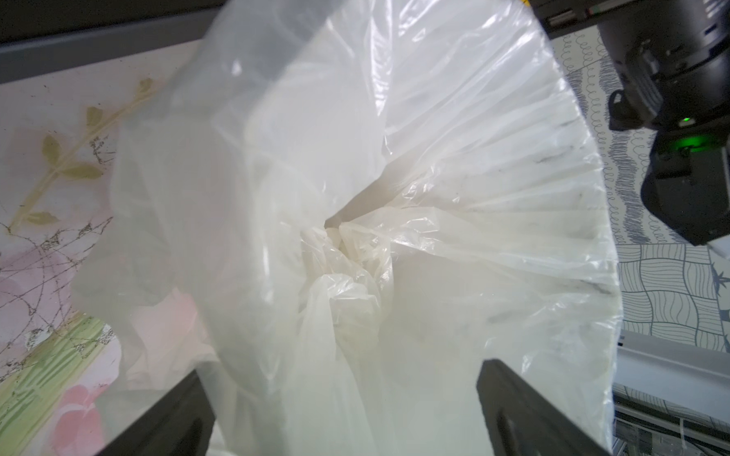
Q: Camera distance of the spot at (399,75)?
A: roughly 10.9 centimetres
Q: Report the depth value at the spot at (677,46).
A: roughly 15.6 centimetres
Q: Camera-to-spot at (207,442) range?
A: roughly 8.7 centimetres
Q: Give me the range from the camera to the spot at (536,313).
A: roughly 17.6 centimetres
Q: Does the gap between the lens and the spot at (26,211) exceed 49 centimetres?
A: no
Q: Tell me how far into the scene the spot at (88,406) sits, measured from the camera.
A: roughly 23.9 centimetres
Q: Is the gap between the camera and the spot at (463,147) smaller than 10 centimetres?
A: no
